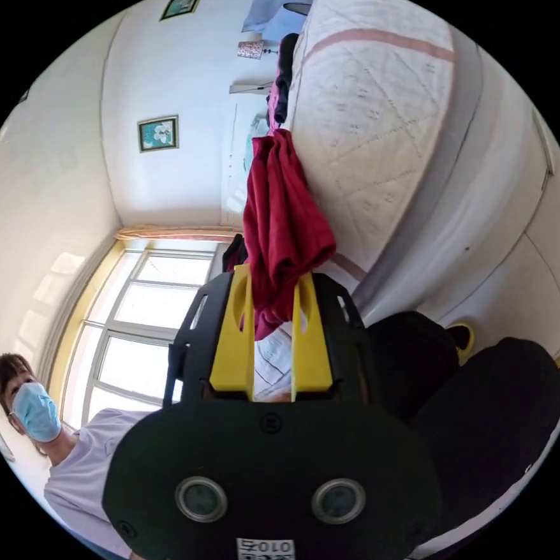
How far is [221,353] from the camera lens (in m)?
0.07

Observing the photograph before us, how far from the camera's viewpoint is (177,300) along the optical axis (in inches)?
80.59

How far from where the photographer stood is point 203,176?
2.05 metres

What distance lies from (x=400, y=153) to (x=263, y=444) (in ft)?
0.55

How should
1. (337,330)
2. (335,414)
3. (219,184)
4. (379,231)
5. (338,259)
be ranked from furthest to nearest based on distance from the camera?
(219,184), (338,259), (379,231), (337,330), (335,414)

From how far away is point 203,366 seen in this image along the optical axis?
61 millimetres

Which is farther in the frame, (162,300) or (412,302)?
(162,300)

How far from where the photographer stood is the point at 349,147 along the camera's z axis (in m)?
0.11

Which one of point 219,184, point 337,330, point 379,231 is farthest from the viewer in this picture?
point 219,184

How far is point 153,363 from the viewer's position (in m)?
1.50

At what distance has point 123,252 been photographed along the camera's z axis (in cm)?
242.4

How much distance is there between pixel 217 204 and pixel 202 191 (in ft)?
0.97

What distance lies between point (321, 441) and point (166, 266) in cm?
293.2

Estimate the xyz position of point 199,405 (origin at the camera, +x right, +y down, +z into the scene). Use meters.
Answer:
(-0.026, 0.040, 0.044)

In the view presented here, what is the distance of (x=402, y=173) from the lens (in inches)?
3.73

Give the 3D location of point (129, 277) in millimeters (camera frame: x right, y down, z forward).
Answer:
(-2217, -62, 2059)

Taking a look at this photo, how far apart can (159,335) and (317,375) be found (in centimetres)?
219.1

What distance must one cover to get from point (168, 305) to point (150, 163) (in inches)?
78.33

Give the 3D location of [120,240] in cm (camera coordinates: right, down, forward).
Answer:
(-279.3, -74.3, 232.7)

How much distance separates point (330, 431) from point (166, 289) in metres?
2.60

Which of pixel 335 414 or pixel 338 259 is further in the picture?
pixel 338 259

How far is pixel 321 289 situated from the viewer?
0.10 meters

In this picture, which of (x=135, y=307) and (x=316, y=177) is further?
(x=135, y=307)
